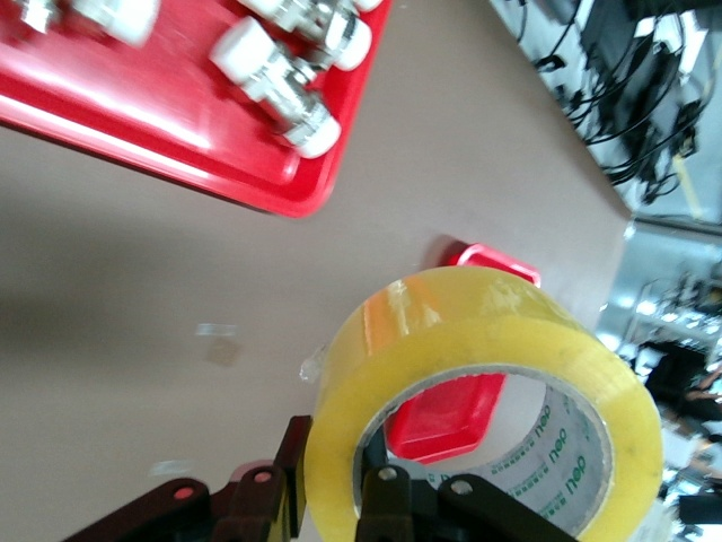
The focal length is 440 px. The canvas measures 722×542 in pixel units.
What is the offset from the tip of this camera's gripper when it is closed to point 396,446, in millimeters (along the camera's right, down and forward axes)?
(56, 180, 455)

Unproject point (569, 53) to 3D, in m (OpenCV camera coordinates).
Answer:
(0.306, -0.332, 0.648)

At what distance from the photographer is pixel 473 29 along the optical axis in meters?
0.504

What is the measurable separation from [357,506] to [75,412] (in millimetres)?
285

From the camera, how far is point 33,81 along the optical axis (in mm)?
251

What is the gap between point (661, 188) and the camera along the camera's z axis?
3.386 feet

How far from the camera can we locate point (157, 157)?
0.963 feet

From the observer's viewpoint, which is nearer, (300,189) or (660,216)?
(300,189)

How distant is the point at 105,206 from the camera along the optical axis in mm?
298

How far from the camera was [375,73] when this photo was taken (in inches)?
16.74

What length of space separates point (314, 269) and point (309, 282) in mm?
14

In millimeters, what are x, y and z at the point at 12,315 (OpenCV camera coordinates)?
(-227, 26, 279)

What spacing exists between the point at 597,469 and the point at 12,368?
1.122 feet

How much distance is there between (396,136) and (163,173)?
0.253m

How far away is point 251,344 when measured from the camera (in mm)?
412

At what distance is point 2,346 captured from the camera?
11.03 inches

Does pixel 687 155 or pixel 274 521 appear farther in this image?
pixel 687 155

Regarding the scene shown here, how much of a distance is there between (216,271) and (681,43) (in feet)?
3.194

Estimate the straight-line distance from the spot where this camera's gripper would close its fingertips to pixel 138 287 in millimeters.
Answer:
235

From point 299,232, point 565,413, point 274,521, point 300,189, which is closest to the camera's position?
point 274,521

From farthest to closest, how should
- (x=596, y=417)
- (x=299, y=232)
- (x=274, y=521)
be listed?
1. (x=299, y=232)
2. (x=596, y=417)
3. (x=274, y=521)

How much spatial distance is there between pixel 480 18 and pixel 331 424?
53.1cm

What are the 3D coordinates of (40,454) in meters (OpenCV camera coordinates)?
(-0.235, 0.129, 0.314)

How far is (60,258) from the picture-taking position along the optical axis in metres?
0.289

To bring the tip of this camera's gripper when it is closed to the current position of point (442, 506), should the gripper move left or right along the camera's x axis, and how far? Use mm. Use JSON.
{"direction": "right", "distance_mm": 30}

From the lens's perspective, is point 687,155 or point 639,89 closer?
point 639,89

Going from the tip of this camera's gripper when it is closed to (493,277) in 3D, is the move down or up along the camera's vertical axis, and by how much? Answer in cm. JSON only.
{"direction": "up", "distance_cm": 6.2}
